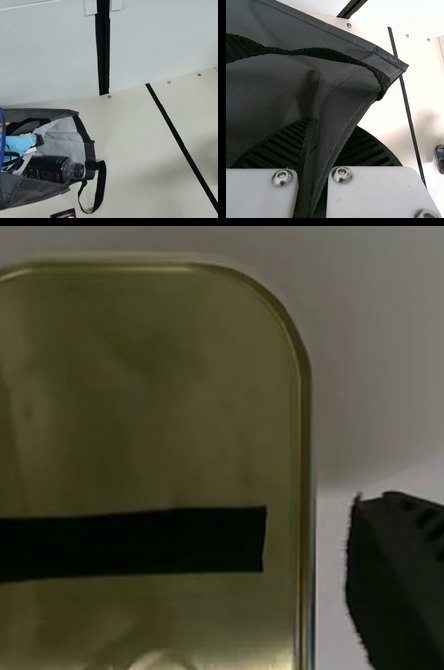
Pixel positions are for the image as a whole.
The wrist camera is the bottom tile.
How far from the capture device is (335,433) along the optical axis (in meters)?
0.16

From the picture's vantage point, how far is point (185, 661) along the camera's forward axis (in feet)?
0.36

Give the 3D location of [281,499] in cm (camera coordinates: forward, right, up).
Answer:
(10.9, 0.9, -0.8)

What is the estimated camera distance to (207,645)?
11.1 cm

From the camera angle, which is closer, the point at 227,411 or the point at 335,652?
the point at 227,411

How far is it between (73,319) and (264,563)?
0.04m

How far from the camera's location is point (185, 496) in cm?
10.7

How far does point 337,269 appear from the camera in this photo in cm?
15.2

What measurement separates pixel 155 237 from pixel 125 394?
2.13 inches

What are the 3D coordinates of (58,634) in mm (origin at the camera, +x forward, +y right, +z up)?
(108, -25, -28)

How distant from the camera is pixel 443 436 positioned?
160 millimetres

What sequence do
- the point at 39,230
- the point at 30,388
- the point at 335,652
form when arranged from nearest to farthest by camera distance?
1. the point at 30,388
2. the point at 39,230
3. the point at 335,652

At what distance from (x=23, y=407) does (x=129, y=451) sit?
16mm

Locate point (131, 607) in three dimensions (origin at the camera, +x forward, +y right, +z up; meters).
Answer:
(0.109, -0.014, -0.024)

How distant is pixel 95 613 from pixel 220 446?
31 mm

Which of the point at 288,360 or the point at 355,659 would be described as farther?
the point at 355,659

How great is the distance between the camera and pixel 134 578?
0.11 metres

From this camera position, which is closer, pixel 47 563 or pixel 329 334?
pixel 47 563

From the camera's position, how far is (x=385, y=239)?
0.15 meters

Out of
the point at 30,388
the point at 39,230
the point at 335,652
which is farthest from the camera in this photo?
the point at 335,652

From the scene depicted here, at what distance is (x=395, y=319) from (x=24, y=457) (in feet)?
0.28

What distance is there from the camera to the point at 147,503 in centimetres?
10.7

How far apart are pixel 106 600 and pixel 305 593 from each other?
0.100 feet
